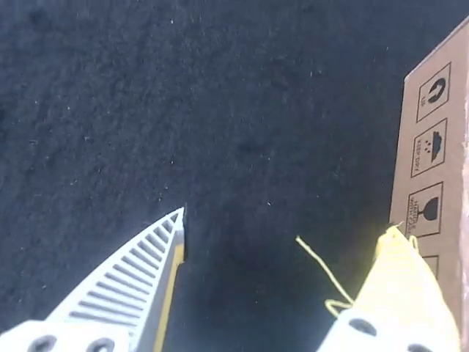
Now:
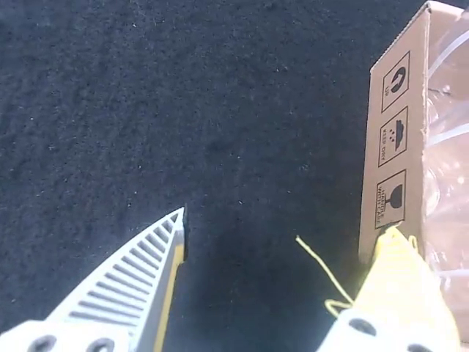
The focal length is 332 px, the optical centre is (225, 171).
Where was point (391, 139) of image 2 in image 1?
[427, 150]
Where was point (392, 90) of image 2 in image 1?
[429, 101]
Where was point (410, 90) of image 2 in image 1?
[450, 102]
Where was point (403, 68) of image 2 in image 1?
[443, 79]
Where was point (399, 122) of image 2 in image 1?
[436, 133]
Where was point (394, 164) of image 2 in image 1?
[430, 176]
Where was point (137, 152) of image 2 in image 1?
[169, 147]
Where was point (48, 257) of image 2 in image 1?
[80, 245]
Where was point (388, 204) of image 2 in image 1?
[421, 215]
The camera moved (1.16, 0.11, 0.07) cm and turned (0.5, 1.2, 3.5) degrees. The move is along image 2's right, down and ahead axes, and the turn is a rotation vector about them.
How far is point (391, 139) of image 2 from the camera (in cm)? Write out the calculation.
Match in image 1: (427, 150)
Lens distortion: small
Without the rotation = (427, 150) rotated by (-0.5, -1.2, -3.5) degrees = (416, 141)
Parallax in x = 416 - 391 = 25 px
Pixels from centre = 416 - 225 = 191 px
Depth = (focal length * move right - pixels from centre * move ahead) / parallax = (332 * 1.16 - 191 * 0.07) / 25 = (385.12 - 13.37) / 25 = 371.75 / 25 = 14.9 cm
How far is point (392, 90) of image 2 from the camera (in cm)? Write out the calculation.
Match in image 1: (429, 101)
Lens distortion: small
Without the rotation = (429, 101) rotated by (-0.5, -1.2, -3.5) degrees = (415, 93)
Parallax in x = 415 - 392 = 23 px
Pixels from centre = 415 - 225 = 190 px
Depth = (focal length * move right - pixels from centre * move ahead) / parallax = (332 * 1.16 - 190 * 0.07) / 23 = (385.12 - 13.3) / 23 = 371.82 / 23 = 16.2 cm
